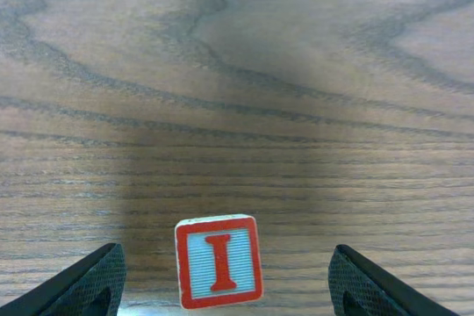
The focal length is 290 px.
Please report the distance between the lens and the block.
0.100 metres
